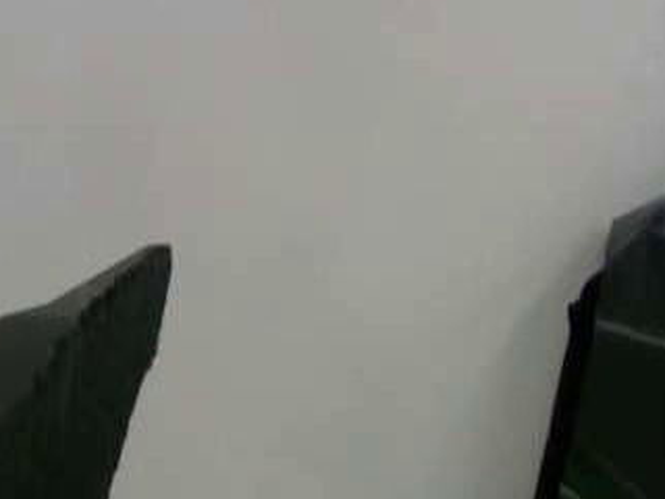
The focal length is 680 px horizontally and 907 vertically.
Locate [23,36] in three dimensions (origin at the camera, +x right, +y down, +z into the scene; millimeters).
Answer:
(-200, -104, 453)

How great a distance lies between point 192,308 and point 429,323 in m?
0.168

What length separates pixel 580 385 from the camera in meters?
0.442

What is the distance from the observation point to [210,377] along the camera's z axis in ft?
1.601

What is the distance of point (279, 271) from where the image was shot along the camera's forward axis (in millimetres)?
476

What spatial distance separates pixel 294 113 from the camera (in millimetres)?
461

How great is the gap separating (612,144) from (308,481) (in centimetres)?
28.5

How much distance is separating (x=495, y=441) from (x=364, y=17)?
0.818 feet

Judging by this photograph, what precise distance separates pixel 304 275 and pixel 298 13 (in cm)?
13.3

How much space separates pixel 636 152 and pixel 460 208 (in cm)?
12.9

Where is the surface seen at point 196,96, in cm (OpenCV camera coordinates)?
(-9.0, -7.6, 45.9)

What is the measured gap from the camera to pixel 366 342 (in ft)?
1.589

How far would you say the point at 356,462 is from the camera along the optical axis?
498mm

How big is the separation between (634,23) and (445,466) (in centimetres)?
27.2

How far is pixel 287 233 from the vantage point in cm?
47.2

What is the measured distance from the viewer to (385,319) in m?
0.482

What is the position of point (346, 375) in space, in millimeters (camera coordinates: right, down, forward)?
(11, 68, 488)

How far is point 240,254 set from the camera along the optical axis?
0.475 meters
